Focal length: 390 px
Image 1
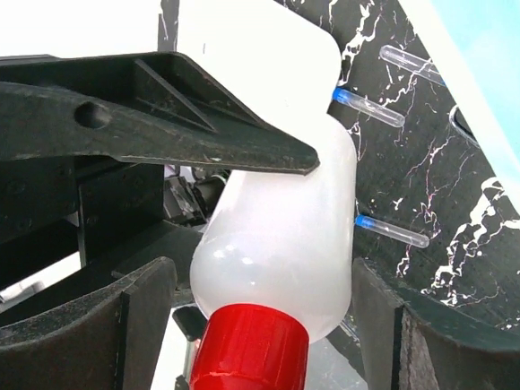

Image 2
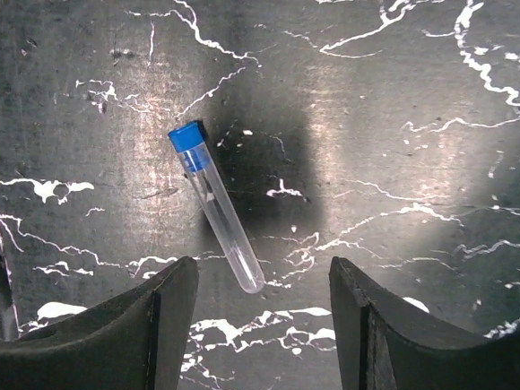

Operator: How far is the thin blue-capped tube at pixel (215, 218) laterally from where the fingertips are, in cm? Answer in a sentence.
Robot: It comes to 2.2cm left.
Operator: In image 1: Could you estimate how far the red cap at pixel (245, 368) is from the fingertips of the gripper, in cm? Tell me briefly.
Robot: Close to 4.9cm.
